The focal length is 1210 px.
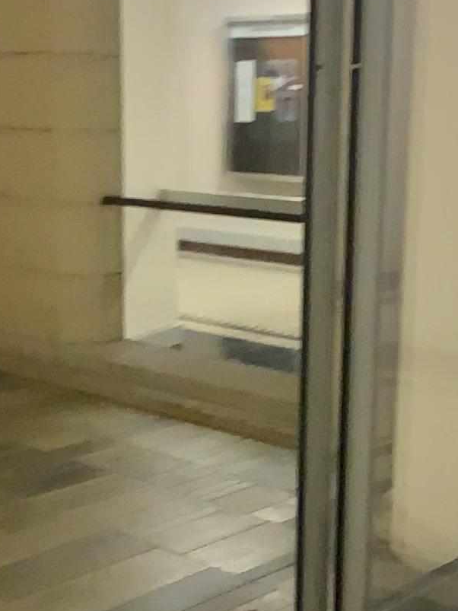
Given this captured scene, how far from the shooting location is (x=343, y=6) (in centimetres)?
266

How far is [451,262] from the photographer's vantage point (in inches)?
145

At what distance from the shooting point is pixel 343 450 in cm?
286

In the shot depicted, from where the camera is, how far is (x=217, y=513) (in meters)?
4.37

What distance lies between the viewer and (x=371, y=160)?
2.74 metres

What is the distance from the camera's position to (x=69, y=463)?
16.1ft

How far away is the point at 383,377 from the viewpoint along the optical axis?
9.30 feet
